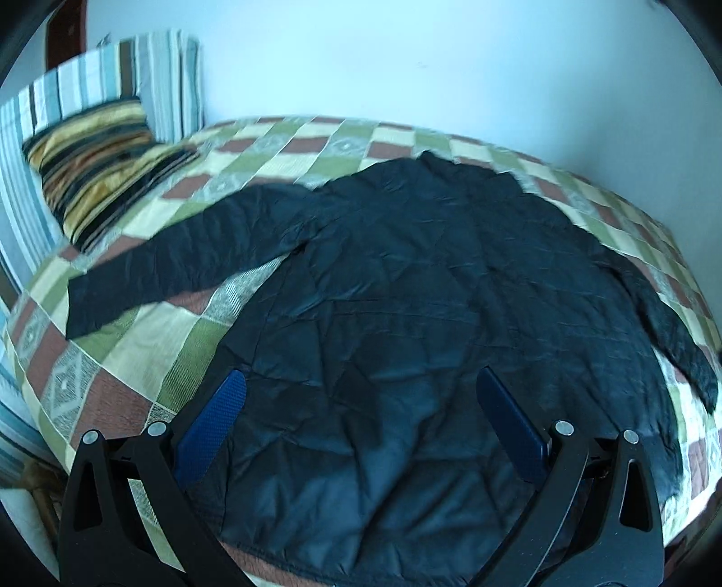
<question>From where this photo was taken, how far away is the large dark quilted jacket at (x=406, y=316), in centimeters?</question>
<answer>23.7 centimeters, roughly.</answer>
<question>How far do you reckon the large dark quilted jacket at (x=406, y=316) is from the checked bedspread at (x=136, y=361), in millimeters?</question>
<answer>Looks like 280 millimeters.</answer>
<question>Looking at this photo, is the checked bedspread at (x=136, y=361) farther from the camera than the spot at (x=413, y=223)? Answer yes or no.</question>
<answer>no</answer>
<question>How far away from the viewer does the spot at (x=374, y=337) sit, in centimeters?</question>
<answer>I'd say 22.3 centimeters.</answer>
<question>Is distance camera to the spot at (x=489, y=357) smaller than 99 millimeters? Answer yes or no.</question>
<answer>no</answer>
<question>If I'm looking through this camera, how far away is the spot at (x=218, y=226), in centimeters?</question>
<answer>Somewhere near 32.9 centimeters.</answer>
